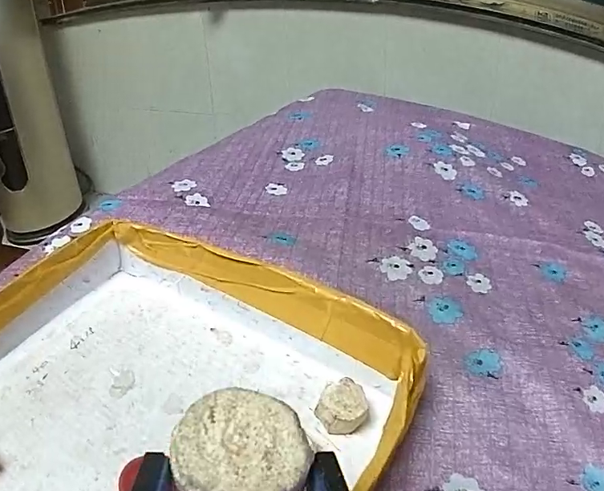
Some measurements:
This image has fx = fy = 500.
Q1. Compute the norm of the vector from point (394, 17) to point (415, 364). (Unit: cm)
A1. Around 114.6 cm

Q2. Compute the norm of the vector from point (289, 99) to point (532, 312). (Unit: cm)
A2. Around 121.3 cm

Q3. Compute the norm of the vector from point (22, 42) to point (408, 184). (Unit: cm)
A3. Around 160.5 cm

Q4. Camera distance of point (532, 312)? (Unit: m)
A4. Around 0.293 m

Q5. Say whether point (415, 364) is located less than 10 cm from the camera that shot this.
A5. No

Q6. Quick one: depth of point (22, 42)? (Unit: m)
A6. Around 1.435 m

